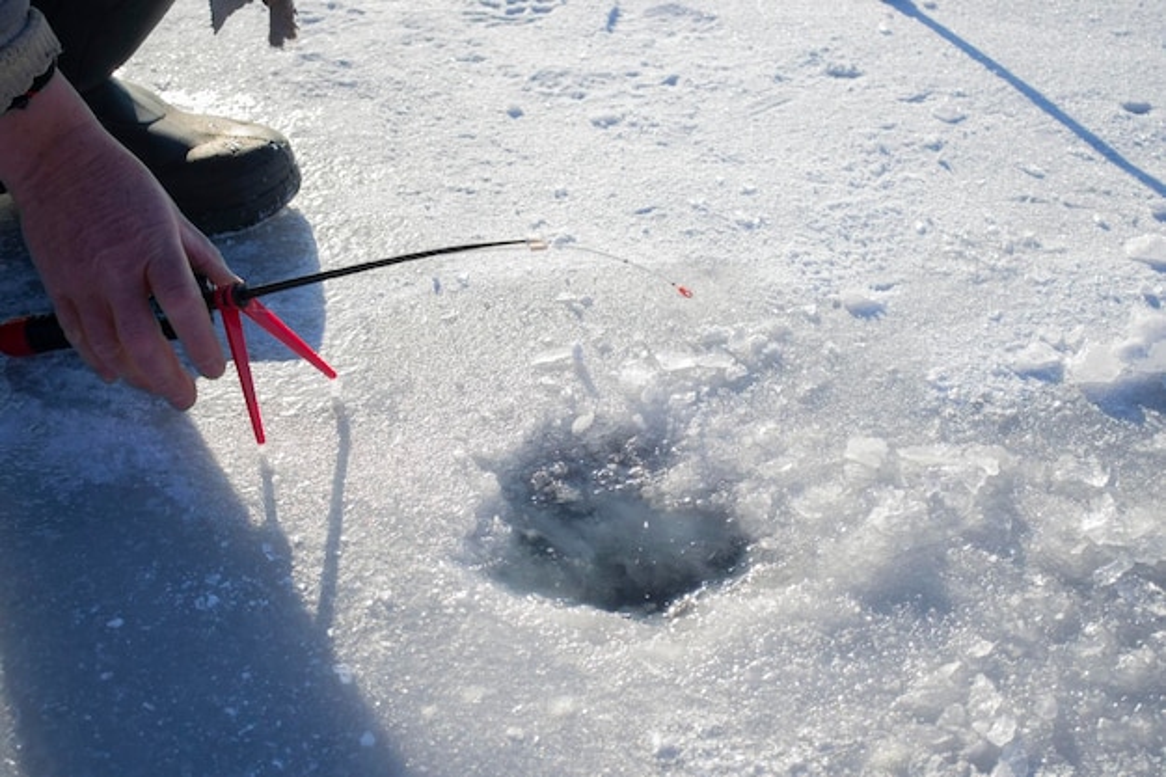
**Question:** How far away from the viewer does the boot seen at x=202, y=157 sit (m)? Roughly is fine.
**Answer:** About 1.47 m from the camera.

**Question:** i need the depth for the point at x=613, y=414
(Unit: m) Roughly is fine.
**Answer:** Estimated at 1.28 m.

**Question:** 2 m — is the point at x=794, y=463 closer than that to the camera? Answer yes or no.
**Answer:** yes

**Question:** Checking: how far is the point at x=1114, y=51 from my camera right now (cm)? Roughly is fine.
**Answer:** 184 cm or so.

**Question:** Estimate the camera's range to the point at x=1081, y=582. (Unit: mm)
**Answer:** Roughly 1144 mm from the viewpoint.

